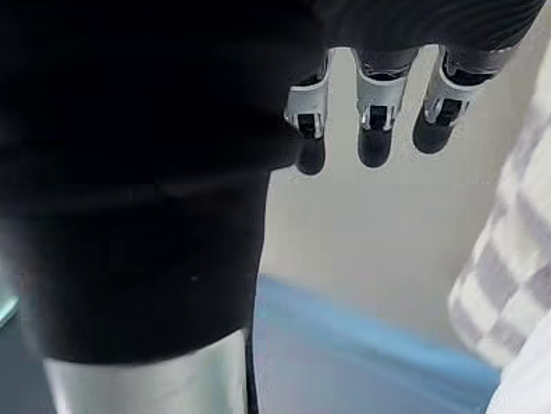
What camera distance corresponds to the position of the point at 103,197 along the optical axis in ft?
0.169

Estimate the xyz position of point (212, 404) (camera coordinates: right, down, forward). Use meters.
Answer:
(-0.010, 0.030, 0.062)

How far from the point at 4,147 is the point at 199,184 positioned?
0.069ft

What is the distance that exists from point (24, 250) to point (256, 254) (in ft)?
0.105

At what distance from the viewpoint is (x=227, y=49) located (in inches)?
2.20

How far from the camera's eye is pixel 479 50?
10.2 cm

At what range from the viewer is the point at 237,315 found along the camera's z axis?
66mm

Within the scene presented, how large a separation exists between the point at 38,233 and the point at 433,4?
8.1 cm

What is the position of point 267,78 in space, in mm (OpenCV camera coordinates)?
(-1, -17, 62)

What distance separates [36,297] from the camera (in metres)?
0.059

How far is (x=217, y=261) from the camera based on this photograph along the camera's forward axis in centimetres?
6.0

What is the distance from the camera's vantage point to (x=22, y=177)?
0.166 feet

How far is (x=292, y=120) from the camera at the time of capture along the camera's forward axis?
157 millimetres

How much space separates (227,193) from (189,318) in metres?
0.018

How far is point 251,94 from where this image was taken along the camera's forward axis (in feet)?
0.197

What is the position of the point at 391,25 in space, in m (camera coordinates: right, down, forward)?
(0.024, -0.037, 0.091)
